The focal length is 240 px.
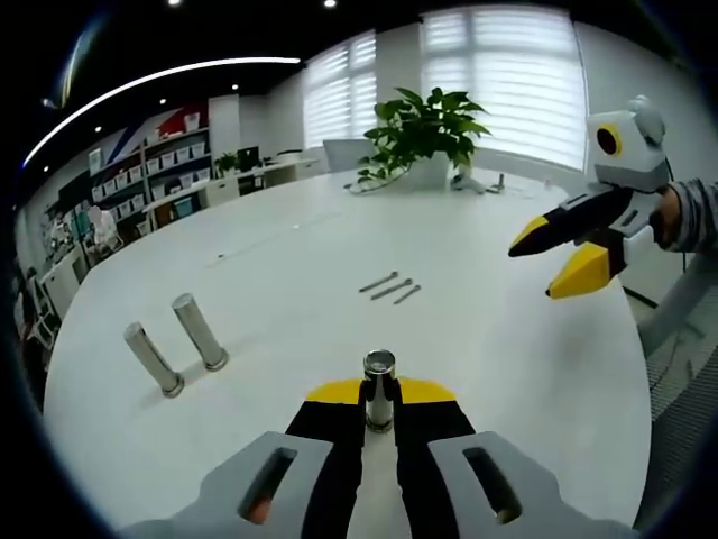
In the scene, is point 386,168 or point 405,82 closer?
point 386,168

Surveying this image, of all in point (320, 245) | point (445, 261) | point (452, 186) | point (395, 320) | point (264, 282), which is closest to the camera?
point (395, 320)

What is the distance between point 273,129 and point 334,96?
2.103 m

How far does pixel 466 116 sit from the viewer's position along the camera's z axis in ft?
2.004

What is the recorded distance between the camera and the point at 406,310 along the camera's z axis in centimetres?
22.0

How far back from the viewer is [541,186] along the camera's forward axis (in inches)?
42.06

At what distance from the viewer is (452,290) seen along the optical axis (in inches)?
9.67

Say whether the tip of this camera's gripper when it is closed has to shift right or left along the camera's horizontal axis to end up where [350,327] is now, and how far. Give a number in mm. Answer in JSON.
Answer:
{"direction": "left", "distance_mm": 24}

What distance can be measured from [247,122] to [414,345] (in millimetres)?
5674

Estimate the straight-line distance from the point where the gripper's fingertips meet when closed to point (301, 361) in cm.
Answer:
8.1

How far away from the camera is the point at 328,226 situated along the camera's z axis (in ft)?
1.413

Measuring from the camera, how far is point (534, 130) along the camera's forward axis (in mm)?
1499

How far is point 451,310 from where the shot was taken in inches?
8.55

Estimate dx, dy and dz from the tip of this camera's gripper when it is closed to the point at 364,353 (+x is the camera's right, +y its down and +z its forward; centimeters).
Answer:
(-1.1, 0.2, 6.2)

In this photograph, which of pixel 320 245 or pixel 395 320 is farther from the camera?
pixel 320 245

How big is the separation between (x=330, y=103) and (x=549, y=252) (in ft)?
12.623

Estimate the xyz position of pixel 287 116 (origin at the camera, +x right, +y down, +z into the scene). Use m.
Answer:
(-1.710, -3.134, 3.724)

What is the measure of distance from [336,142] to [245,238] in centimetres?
105.9

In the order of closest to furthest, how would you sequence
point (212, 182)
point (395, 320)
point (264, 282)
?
1. point (395, 320)
2. point (264, 282)
3. point (212, 182)

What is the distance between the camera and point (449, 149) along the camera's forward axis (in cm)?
62.7

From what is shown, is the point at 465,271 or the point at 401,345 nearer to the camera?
the point at 401,345

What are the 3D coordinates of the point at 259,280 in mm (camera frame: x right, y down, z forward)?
(-143, 7, 274)

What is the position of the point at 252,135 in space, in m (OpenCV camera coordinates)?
(-2.629, -3.023, 4.027)

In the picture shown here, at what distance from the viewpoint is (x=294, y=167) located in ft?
8.786

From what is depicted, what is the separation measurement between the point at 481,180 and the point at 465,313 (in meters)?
1.008

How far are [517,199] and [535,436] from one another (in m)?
0.785

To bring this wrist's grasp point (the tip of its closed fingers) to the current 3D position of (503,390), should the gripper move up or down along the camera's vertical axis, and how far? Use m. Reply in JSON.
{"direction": "down", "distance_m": 0.023}
